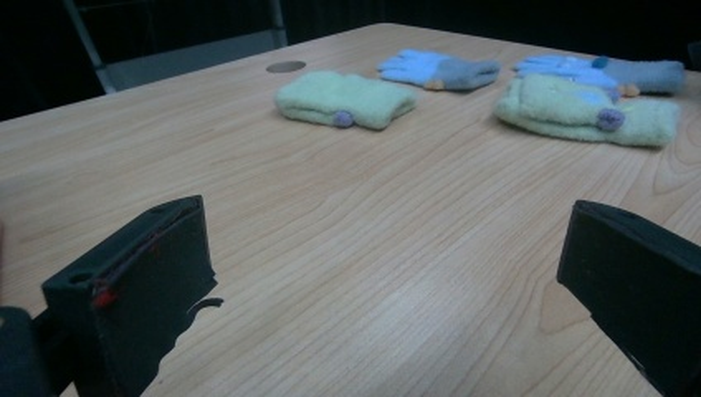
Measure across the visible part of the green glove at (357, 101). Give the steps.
Physical span ≈ 11.7 cm
Edges: (277, 92), (411, 108)
Span in the image = √((411 − 277)² + (108 − 92)²) = 135 px
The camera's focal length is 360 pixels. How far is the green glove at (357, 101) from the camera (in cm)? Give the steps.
Depth = focal length × physical span ÷ span in the image = 360 × 11.7 ÷ 135 = 31.2 cm
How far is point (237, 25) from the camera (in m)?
1.653
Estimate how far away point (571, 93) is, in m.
0.262
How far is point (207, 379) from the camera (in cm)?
13.3
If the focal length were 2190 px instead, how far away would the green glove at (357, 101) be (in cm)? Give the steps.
Depth = focal length × physical span ÷ span in the image = 2190 × 11.7 ÷ 135 = 189.8 cm
